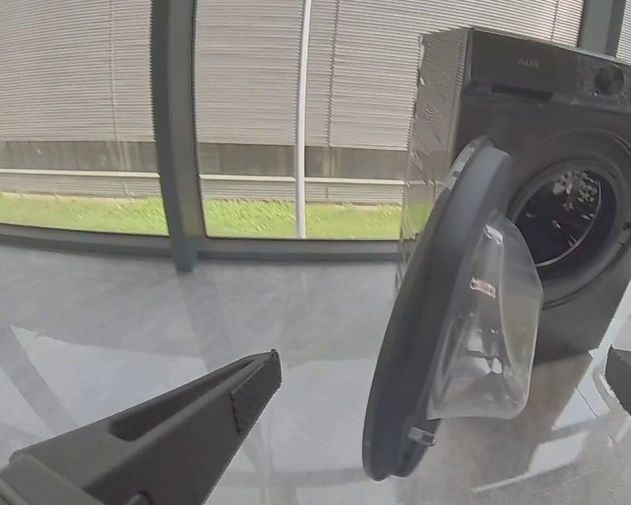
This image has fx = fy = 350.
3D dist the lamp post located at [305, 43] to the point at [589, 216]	99.9 cm
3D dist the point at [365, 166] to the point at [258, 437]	90.4 cm
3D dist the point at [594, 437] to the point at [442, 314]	77.6 cm
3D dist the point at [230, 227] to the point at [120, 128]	54.6 cm
